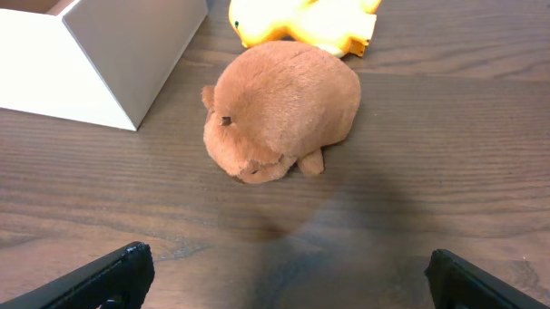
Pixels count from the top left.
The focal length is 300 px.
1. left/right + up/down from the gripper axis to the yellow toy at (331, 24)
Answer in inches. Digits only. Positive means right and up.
(1.5, 2.9)
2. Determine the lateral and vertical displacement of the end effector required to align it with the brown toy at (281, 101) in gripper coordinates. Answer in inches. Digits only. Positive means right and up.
(-0.2, 1.2)
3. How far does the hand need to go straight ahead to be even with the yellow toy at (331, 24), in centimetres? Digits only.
21.2
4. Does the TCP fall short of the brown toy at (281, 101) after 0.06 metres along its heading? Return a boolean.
True
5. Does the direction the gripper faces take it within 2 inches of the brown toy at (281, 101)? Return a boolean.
True
